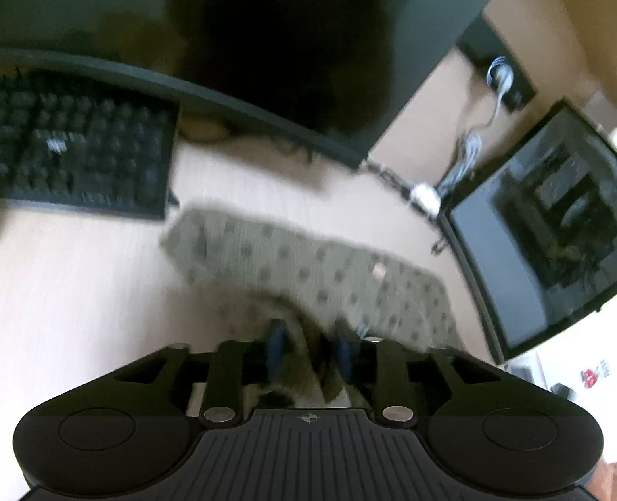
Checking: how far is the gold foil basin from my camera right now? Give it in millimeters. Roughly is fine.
I can't see the gold foil basin here.
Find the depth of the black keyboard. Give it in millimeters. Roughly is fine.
182 millimeters
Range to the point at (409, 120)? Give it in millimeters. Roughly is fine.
492 millimeters
